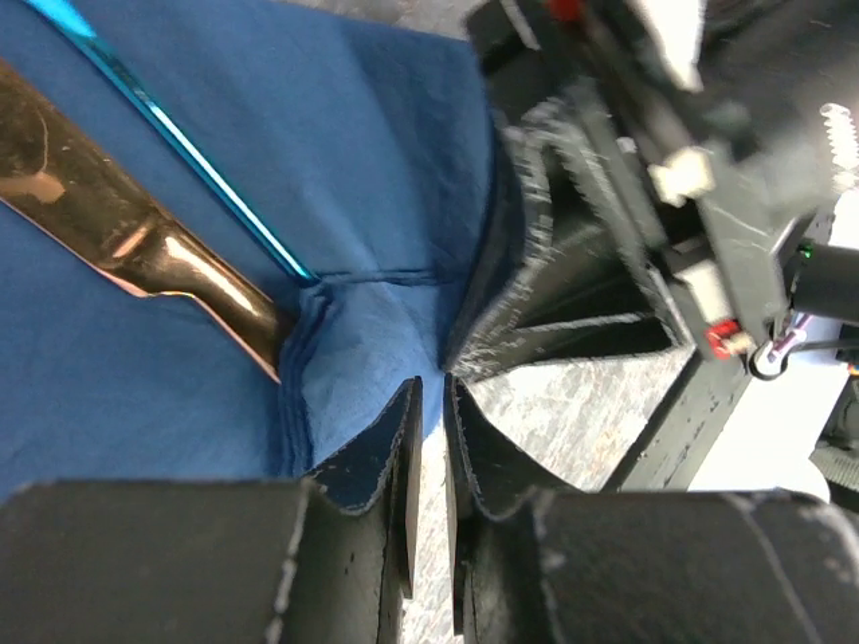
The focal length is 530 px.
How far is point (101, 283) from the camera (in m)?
0.115
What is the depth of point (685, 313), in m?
0.131
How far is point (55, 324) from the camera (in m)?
0.112
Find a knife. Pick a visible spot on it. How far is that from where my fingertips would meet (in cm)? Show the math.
Where the fingertips would meet: pixel (431, 389), depth ≈ 14.9 cm
Knife: pixel (61, 181), depth ≈ 10.6 cm
Ahead = object depth - fingertip depth = 10.6 - 14.9 = -4.3 cm
Right of the fingertips ≈ -7.5 cm
Down from the fingertips ≈ -4.8 cm
Distance = √(ahead² + right² + down²) = √((-4.3)² + (-7.5)² + (-4.8)²) = 9.9 cm
